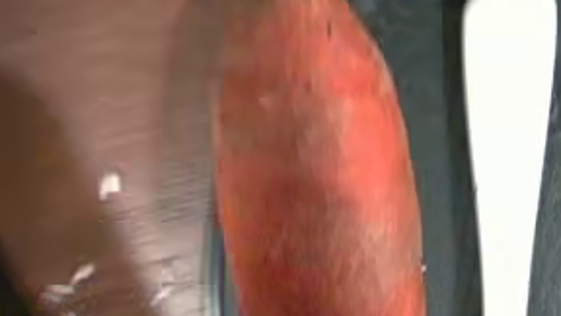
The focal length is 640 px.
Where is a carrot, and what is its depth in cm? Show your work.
Location: (312, 143)
Edges: (231, 262), (419, 237)
Span in pixels = sqrt((419 - 231)**2 + (262 - 237)**2) = 190 px
Real span ~ 2.3 cm
Depth = focal length * real span / span in pixels = 640 * 2.3 / 190 = 7.7 cm
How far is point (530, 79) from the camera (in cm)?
16.6
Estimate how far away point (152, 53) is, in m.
0.17
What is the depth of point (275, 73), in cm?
7.0
